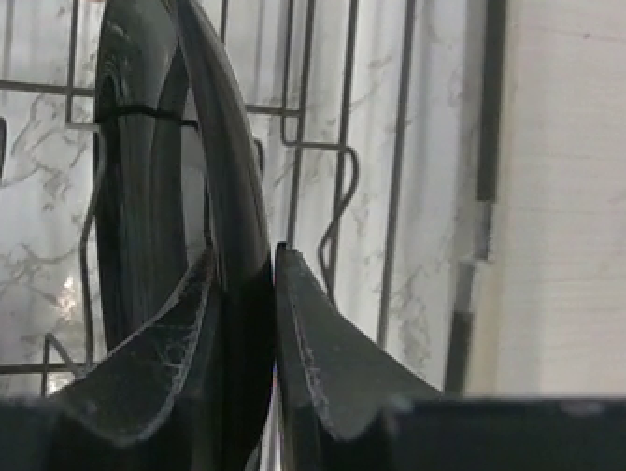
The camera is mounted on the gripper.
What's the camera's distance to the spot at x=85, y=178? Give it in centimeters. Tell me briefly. From the viewpoint of this photo, the spot at x=85, y=178 is 30.1 cm away.
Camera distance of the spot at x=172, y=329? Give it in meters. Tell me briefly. The spot at x=172, y=329 sits 0.100 m from the camera.
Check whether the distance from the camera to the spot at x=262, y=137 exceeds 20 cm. Yep
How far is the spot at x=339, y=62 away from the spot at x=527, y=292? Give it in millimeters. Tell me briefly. The estimated distance from the spot at x=527, y=292 to the spot at x=339, y=62 is 136 mm.
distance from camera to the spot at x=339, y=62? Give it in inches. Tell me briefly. Measured from the camera, the spot at x=339, y=62 is 13.7 in away.
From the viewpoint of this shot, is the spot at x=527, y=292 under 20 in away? Yep
